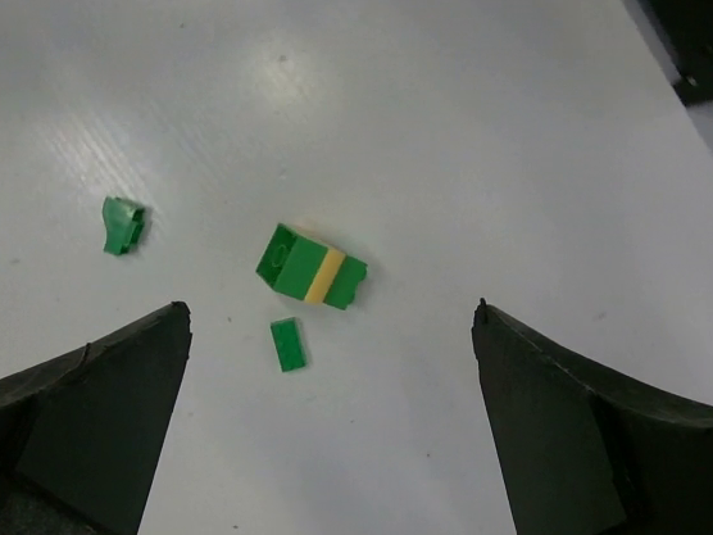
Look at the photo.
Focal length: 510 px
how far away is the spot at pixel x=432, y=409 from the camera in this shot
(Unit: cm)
34.8 cm
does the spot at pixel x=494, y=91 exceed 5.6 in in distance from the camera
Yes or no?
Yes
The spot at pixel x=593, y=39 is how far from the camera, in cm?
32.6 cm
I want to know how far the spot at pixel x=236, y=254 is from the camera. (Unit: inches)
12.7 in
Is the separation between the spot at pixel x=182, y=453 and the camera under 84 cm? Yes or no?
Yes
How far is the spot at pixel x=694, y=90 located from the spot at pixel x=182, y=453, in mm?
410 mm
